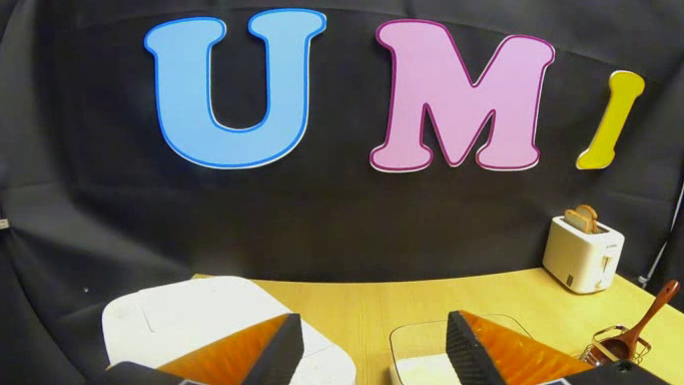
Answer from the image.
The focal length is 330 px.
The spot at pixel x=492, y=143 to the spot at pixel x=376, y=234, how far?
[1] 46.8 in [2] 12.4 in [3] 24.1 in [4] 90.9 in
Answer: [2] 12.4 in
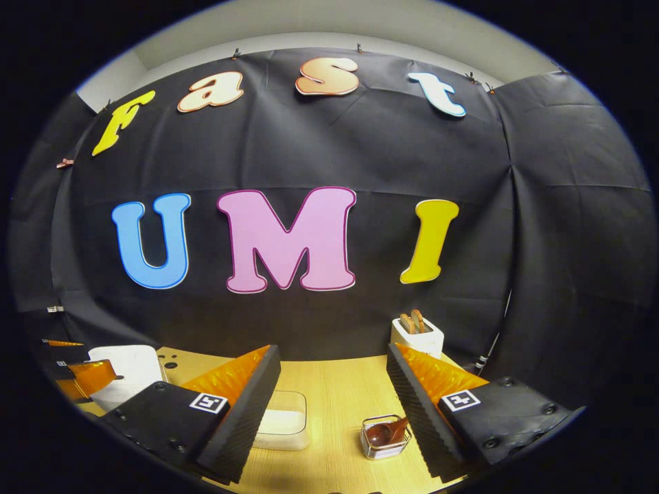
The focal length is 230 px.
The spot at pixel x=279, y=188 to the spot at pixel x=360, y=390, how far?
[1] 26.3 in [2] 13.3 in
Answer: [1] 26.3 in
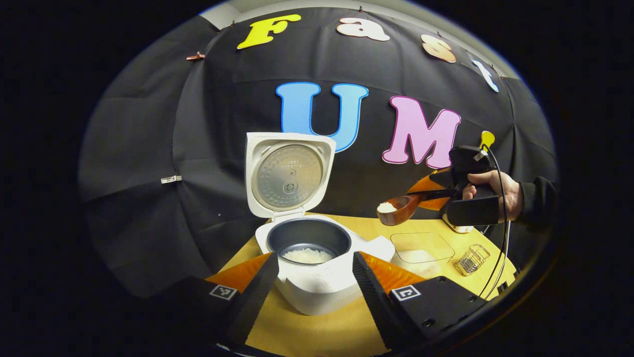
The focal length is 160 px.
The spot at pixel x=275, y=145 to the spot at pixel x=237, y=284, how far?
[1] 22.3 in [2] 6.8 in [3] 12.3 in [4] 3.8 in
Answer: [3] 12.3 in
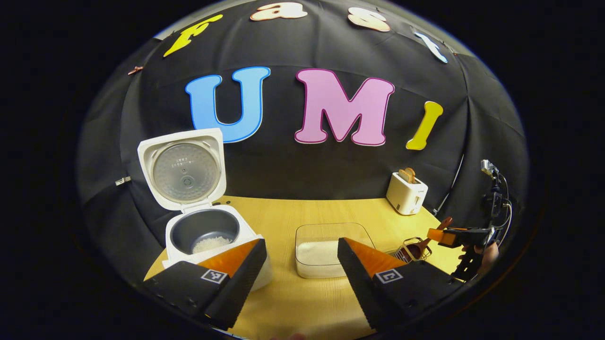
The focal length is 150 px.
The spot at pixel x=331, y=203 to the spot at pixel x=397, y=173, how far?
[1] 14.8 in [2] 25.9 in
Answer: [1] 14.8 in
